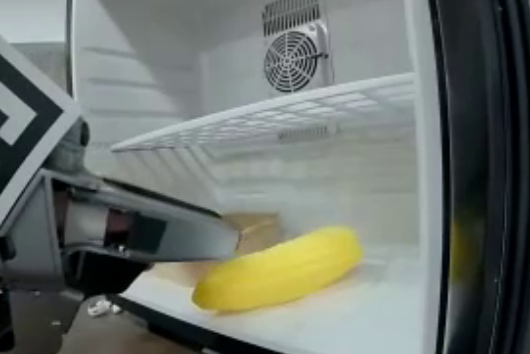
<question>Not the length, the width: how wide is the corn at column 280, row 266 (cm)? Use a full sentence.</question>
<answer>The true width of the corn at column 280, row 266 is 5.2cm.</answer>
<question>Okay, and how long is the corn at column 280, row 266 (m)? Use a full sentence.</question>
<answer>From one end to the other, the corn at column 280, row 266 is roughly 0.159m.</answer>
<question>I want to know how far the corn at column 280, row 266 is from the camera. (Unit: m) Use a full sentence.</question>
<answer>Along the camera's viewing axis, the corn at column 280, row 266 is 0.251m out.</answer>
